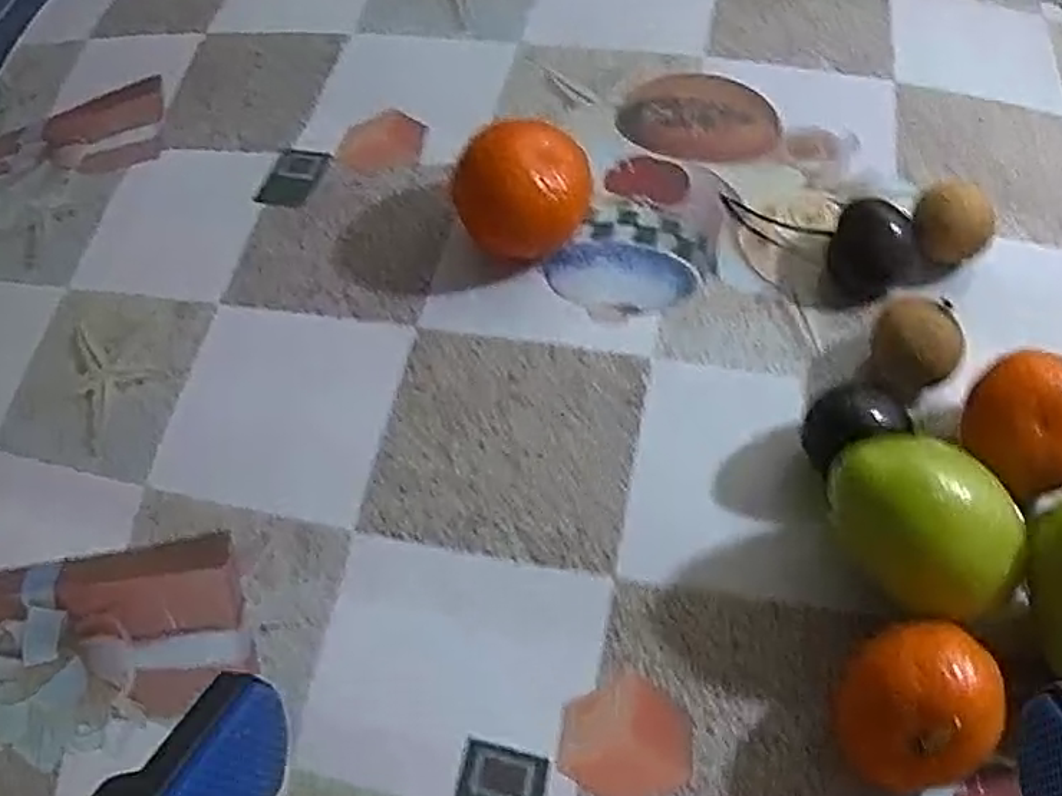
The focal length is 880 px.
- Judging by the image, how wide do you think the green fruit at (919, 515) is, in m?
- Approx. 0.034 metres.
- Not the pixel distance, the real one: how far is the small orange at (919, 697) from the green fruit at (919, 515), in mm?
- Approx. 38 millimetres.
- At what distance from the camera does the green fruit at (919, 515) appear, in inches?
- Approx. 7.0 inches.
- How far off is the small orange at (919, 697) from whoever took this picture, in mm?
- Approx. 166 millimetres.
